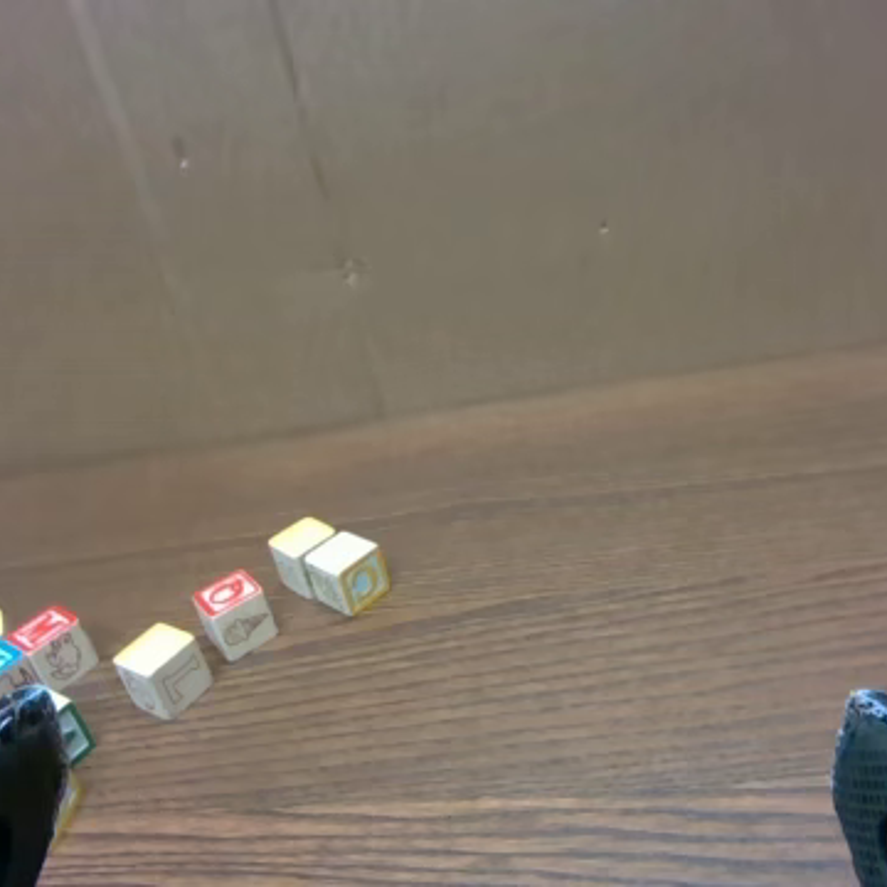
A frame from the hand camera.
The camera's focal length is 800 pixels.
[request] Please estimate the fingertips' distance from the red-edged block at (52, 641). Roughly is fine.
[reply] ~15 inches
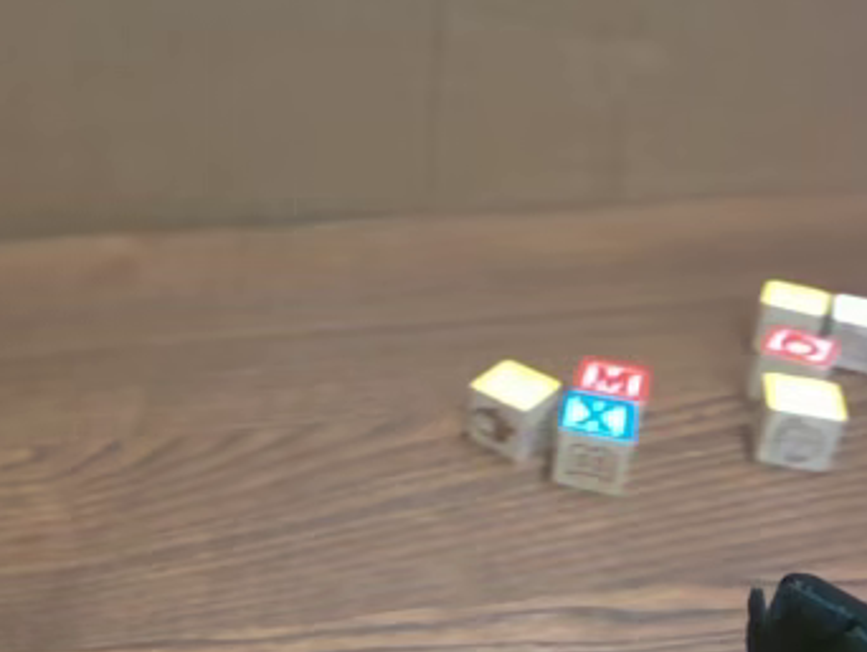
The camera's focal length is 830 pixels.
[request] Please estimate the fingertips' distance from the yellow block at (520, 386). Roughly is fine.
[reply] ~12 inches
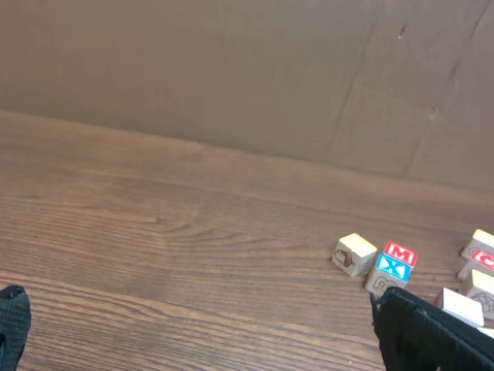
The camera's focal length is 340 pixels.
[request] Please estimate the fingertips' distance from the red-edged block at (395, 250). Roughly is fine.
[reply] ~13 inches
